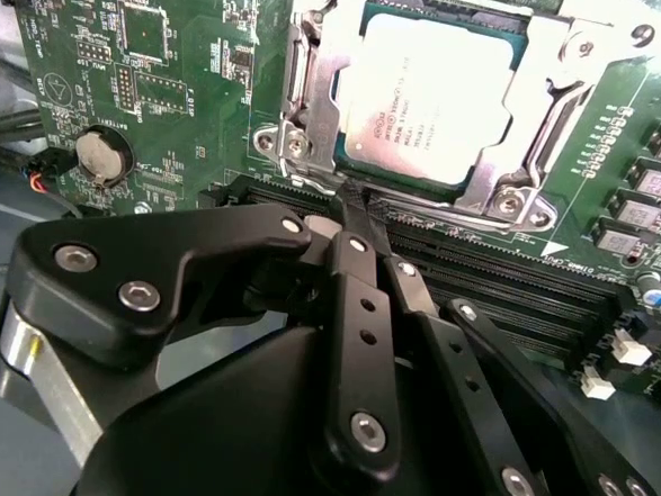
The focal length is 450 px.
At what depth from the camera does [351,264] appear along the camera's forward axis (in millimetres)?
107

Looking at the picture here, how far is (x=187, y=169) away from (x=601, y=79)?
0.451ft

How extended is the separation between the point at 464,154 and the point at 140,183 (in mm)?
127

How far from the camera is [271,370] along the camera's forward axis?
0.245 ft

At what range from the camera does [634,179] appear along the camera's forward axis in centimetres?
12.6

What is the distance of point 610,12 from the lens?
107 mm

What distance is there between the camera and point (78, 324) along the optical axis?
0.07m

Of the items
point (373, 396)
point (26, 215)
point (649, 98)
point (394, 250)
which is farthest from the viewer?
point (26, 215)

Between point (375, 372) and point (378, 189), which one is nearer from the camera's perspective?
point (375, 372)

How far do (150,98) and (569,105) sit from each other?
0.439ft

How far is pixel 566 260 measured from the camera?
15.0 centimetres

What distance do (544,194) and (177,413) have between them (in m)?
0.12

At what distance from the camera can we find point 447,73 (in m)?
0.12

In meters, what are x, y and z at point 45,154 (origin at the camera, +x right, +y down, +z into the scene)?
(-0.115, -0.038, 0.176)

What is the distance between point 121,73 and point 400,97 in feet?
0.33

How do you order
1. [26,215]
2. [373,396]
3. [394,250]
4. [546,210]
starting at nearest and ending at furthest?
[373,396]
[546,210]
[394,250]
[26,215]

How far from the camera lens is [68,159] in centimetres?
17.7

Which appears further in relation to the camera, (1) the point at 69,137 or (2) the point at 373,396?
(1) the point at 69,137

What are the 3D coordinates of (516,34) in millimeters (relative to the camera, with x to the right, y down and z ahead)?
(47, -54, 111)

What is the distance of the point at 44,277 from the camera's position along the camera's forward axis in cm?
6.5

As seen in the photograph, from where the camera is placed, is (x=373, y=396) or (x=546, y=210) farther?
(x=546, y=210)

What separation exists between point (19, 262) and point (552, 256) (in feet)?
0.49

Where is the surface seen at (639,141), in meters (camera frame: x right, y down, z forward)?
(0.085, -0.030, 0.123)
